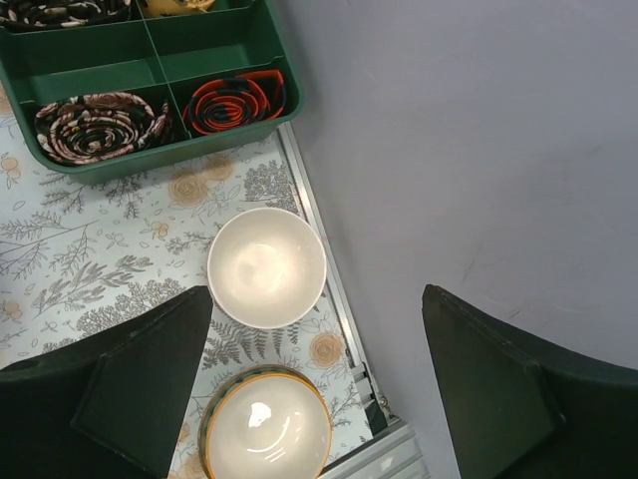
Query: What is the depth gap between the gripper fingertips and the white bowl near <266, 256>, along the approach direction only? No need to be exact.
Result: About 7 inches along the axis.
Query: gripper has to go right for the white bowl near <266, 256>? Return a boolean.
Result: False
